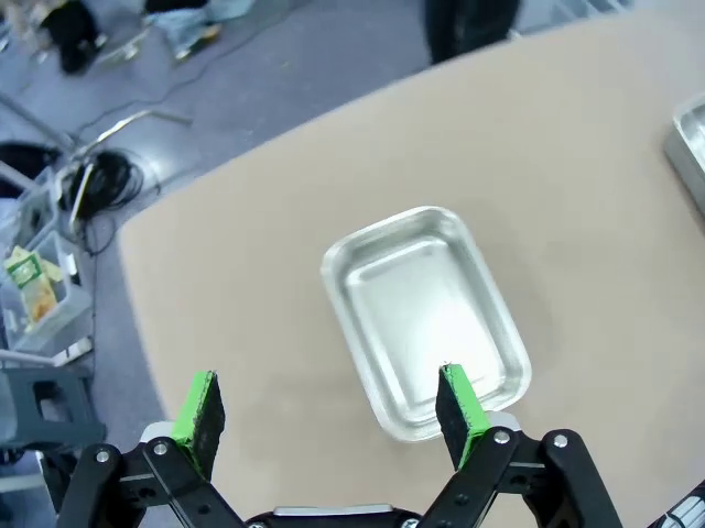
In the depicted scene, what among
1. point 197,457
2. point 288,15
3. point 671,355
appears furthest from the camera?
point 288,15

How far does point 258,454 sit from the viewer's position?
373mm

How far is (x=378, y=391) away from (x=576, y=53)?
48.3 centimetres

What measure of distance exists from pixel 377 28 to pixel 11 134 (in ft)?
7.74

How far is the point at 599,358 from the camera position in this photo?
33.5 centimetres

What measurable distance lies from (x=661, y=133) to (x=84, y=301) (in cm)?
183.7

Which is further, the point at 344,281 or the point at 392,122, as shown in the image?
the point at 392,122

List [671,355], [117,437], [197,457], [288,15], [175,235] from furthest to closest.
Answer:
[288,15], [117,437], [175,235], [671,355], [197,457]

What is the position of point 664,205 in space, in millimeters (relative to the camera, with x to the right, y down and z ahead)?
(368, -78, 350)

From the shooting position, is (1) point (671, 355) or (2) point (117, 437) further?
(2) point (117, 437)

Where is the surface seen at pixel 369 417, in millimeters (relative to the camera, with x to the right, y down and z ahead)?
(24, 138, 364)

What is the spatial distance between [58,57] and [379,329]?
274.8 centimetres

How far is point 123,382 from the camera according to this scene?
1337mm

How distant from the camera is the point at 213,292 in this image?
0.42 meters

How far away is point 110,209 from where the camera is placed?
5.049 feet

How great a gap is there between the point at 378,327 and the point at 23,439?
1352 mm

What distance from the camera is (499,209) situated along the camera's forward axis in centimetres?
38.4

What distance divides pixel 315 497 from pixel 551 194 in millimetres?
394

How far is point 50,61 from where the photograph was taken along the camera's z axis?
6.681ft

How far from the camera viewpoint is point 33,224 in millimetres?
1480

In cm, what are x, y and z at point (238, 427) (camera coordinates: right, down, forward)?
(-10.9, 16.0, 38.2)

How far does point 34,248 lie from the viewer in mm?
1431
